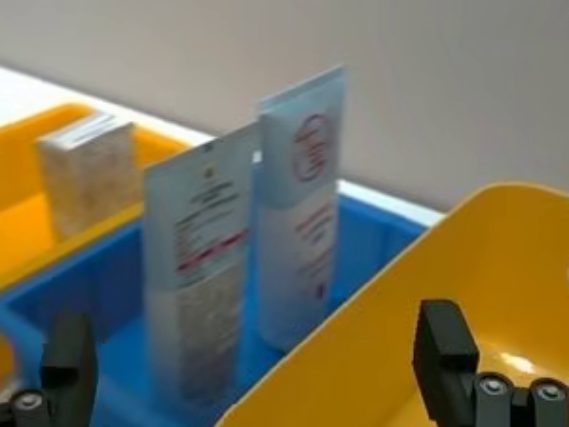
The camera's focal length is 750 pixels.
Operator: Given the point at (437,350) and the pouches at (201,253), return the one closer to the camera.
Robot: point at (437,350)
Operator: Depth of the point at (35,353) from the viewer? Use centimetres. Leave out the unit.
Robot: 38.5
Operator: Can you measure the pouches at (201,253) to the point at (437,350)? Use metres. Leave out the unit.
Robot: 0.214
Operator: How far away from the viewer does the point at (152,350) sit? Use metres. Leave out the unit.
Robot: 0.391
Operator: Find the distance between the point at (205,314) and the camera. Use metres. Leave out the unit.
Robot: 0.387
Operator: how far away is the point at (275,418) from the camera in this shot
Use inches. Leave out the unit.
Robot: 12.7
